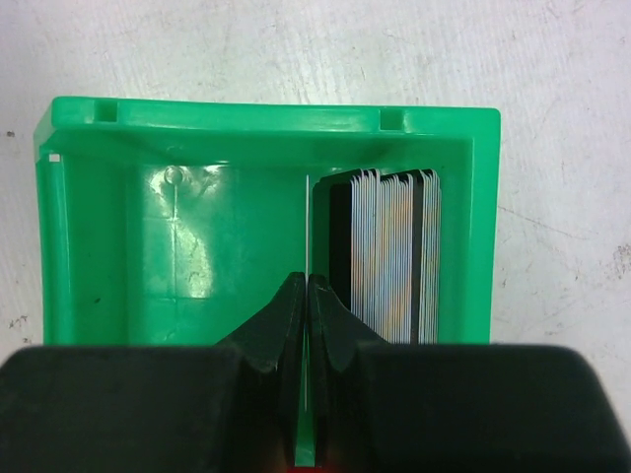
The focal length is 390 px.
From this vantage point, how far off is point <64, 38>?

approx. 19.3 centimeters

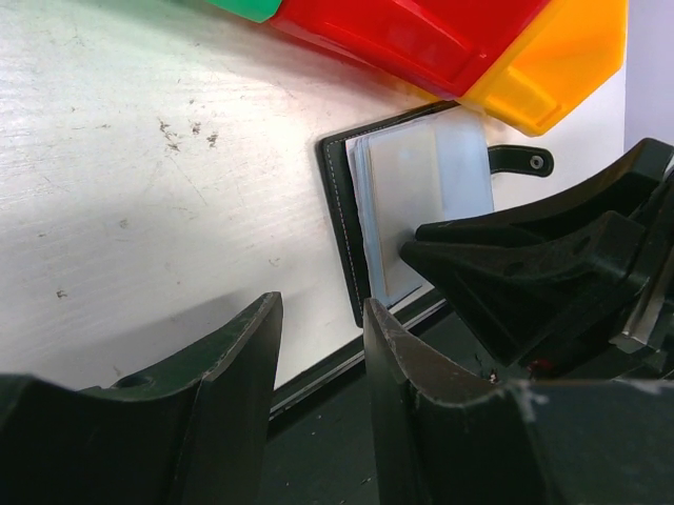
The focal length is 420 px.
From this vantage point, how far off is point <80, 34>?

approx. 12.6 centimeters

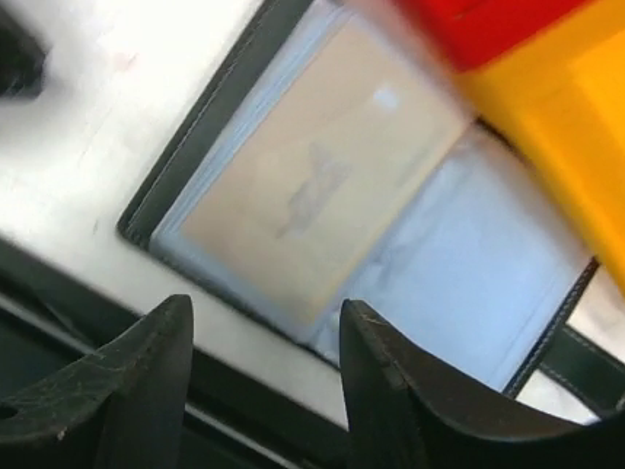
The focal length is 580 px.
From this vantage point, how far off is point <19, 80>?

approx. 13.7 centimeters

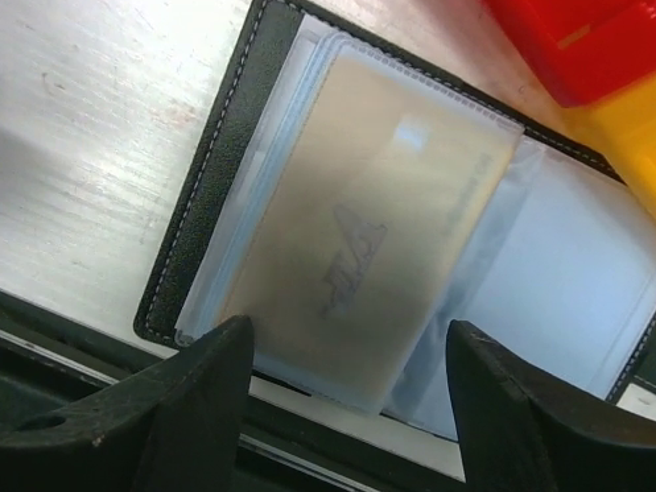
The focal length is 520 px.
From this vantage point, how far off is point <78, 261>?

approx. 15.1 centimeters

